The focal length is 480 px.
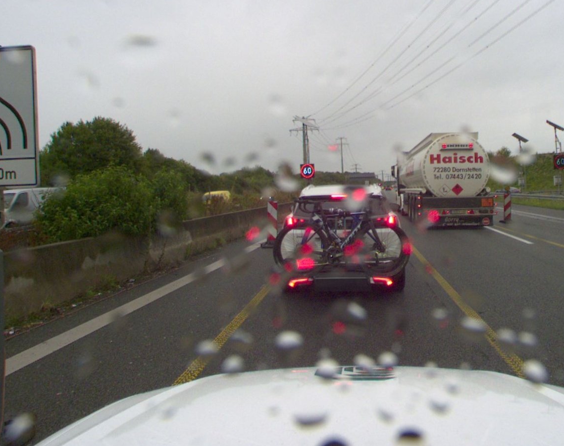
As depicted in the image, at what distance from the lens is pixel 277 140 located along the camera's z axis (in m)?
12.6

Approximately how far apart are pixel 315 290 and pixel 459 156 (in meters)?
11.4

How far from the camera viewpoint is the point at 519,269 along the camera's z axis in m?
8.11

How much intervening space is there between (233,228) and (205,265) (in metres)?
4.76

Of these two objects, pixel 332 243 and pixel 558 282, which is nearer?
pixel 332 243

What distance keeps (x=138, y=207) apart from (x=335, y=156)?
4.33m

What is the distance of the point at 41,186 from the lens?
24.4ft

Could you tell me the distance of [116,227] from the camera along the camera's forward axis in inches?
332

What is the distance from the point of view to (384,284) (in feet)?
18.9

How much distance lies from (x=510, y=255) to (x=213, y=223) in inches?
293

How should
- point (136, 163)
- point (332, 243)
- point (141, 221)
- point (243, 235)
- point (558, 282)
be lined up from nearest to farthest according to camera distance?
point (332, 243) → point (558, 282) → point (141, 221) → point (243, 235) → point (136, 163)

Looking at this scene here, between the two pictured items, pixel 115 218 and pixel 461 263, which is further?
pixel 461 263

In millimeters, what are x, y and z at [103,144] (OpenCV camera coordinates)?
(-24673, -11083, 71257)

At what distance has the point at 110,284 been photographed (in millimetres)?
7922

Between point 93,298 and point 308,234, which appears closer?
point 308,234

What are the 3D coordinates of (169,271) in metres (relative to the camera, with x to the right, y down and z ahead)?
(-2.03, 0.86, 9.48)

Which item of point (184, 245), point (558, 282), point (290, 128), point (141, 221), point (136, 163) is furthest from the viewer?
point (136, 163)

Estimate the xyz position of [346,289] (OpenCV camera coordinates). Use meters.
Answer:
(0.79, 0.77, 5.70)

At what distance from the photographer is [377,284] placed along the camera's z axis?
18.9 feet

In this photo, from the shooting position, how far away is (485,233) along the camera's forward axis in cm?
1447

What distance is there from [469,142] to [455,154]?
570 mm

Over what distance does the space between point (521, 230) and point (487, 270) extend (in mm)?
8149

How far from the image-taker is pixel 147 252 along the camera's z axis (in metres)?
9.45
